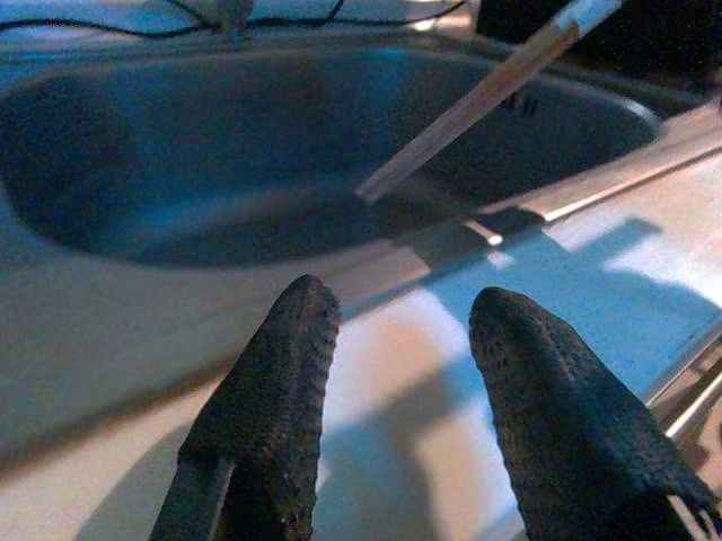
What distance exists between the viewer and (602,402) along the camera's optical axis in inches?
2.42

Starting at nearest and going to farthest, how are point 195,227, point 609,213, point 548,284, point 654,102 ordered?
point 548,284, point 609,213, point 654,102, point 195,227

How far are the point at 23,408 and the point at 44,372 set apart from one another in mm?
10

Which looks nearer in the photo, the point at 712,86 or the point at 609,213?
the point at 609,213

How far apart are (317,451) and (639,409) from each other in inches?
1.90

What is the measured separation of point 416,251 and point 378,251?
0.015 metres

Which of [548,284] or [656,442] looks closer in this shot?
[656,442]

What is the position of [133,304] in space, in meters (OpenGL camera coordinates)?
(-0.071, -0.009, -0.139)

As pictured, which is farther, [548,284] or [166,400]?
[548,284]

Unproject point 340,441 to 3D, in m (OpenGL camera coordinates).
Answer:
(-0.006, -0.042, -0.113)

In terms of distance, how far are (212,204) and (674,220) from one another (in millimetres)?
416

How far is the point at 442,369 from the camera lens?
0.133 meters

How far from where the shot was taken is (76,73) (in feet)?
1.210

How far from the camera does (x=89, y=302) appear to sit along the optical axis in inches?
5.47

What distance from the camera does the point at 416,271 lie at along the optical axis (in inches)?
6.54

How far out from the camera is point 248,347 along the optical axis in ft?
0.249

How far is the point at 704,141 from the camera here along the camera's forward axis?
0.305 m

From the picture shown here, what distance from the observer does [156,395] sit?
115 mm

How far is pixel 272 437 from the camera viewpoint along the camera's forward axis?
0.197ft

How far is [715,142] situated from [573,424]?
13.55 inches

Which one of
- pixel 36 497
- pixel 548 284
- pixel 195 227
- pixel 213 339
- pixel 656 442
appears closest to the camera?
pixel 656 442

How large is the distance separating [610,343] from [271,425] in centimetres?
12.8

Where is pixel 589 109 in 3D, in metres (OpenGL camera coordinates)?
(0.210, 0.154, -0.418)
